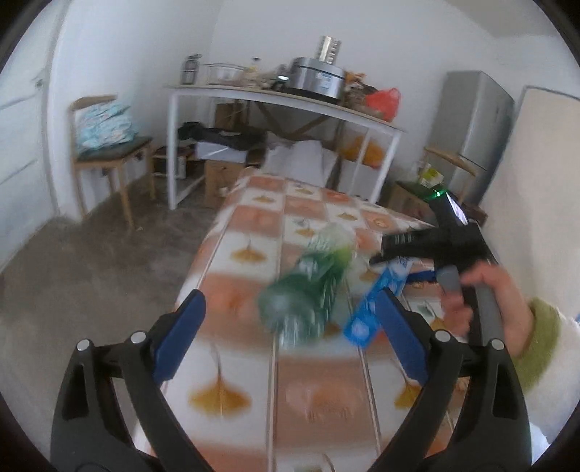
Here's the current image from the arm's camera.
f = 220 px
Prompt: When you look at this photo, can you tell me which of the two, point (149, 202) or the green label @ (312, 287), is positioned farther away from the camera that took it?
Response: point (149, 202)

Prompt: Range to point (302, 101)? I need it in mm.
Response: 861 mm

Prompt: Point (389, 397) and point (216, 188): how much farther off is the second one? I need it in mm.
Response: 1104 mm

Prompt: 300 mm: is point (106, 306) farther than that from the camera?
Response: yes

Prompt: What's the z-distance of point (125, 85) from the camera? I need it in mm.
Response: 874 mm

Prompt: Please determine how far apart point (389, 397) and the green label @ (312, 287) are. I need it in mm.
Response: 149 mm

